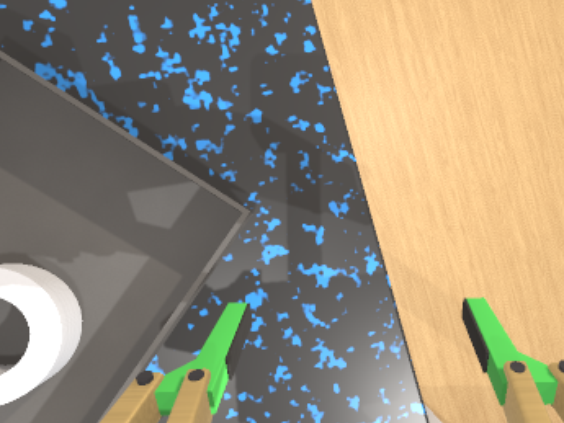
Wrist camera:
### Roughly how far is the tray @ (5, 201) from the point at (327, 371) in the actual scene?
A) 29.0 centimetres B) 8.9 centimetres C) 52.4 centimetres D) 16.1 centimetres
D) 16.1 centimetres

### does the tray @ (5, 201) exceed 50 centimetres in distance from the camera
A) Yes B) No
B) No

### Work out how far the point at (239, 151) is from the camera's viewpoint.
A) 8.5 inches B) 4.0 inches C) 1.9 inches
A) 8.5 inches

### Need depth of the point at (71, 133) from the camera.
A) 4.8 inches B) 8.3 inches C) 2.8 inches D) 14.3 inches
B) 8.3 inches

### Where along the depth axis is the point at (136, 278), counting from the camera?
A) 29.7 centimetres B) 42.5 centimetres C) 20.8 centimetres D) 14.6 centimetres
C) 20.8 centimetres

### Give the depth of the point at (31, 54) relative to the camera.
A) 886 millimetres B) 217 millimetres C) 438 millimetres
B) 217 millimetres

